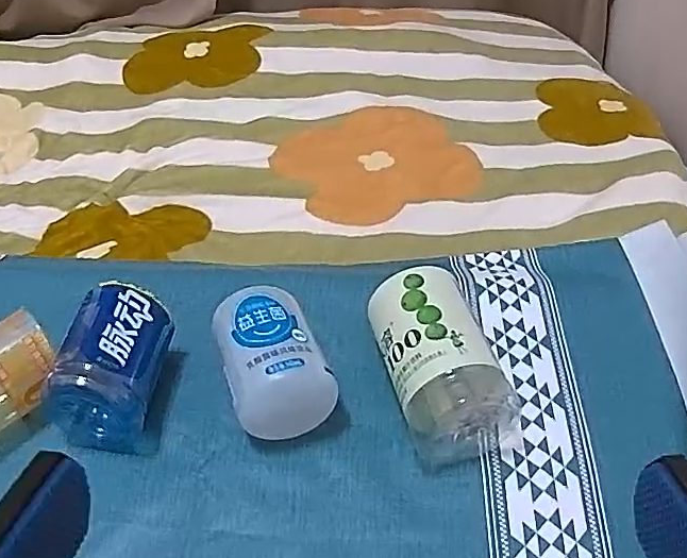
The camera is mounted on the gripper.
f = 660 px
**Question:** does the camera sit more than 70 cm from the spot at pixel (551, 267)
**Answer:** No

**Question:** does the spot at pixel (531, 514) exceed 25 cm in distance from the camera
**Answer:** Yes

**Question:** distance from camera to the spot at pixel (279, 305), in centimetres?
**Answer:** Approx. 38.8 cm

**Question:** How far away from the viewer does the spot at pixel (422, 401) sit, in centimetres?
**Answer:** Approx. 35.4 cm

**Question:** What's the range from the camera to the spot at pixel (240, 484), in centimetres?
**Answer:** Approx. 36.4 cm

